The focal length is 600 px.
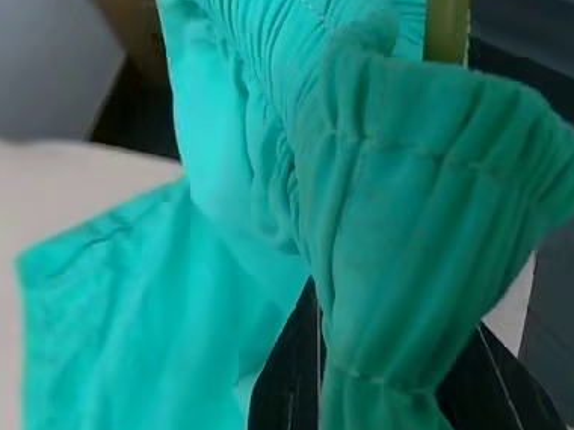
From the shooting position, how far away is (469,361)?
0.067 m

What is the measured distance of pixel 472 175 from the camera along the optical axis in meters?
0.061

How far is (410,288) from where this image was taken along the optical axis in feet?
0.201

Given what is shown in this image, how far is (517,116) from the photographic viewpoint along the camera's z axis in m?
0.061

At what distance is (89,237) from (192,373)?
11.6cm

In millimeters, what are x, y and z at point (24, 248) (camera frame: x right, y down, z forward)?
(-147, 19, 346)

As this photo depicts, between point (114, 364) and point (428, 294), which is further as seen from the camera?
point (114, 364)

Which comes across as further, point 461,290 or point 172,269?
point 172,269

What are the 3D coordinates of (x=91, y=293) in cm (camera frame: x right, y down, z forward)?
(-9.9, 4.0, 31.0)

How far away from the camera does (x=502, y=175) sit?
2.42 inches

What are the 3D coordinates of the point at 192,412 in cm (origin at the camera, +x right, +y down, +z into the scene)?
(-4.0, 8.4, 25.4)

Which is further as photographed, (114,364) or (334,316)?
(114,364)

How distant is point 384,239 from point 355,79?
0.70 inches

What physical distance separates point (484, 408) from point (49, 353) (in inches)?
11.44

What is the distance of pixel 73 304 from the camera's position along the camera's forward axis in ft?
1.036

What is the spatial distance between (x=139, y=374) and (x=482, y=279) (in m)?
0.231

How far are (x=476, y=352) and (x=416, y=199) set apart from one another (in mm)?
21

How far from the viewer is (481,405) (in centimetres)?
6.3

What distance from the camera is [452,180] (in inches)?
2.40

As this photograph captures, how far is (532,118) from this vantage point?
0.061 meters
